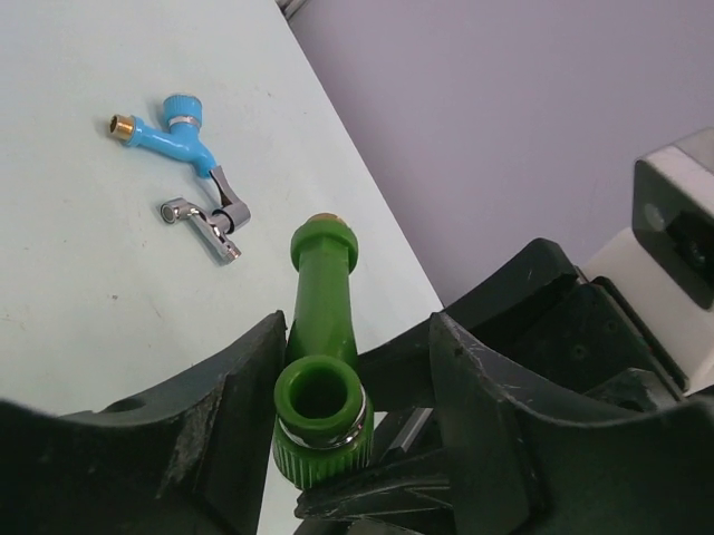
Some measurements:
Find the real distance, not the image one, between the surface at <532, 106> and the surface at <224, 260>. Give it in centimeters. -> Approximately 55.6 centimetres.
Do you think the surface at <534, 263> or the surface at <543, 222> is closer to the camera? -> The surface at <534, 263>.
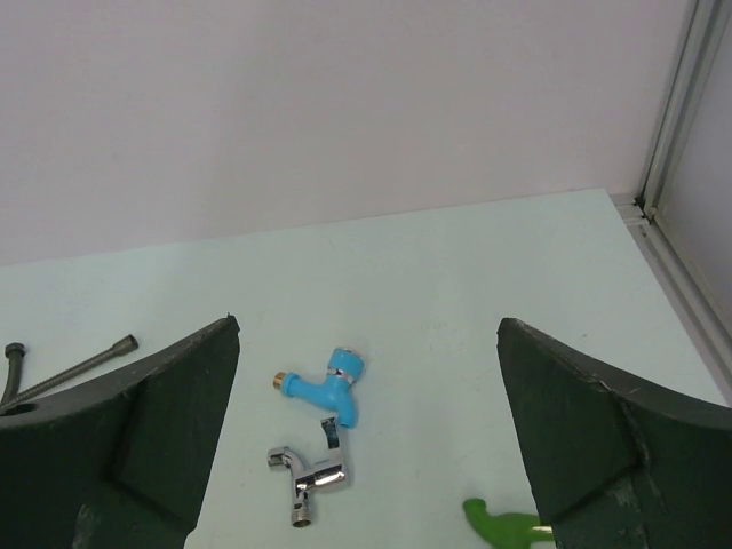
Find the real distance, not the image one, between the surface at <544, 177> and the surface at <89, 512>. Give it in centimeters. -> Approximately 69.0 centimetres.
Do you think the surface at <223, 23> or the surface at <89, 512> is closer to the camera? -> The surface at <89, 512>.
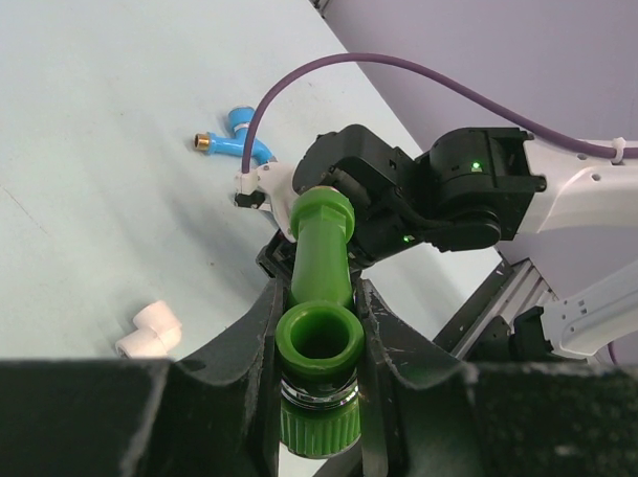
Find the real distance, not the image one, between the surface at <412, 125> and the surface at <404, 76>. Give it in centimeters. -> Approximately 10.2 centimetres.
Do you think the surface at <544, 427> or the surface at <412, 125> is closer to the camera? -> The surface at <544, 427>.
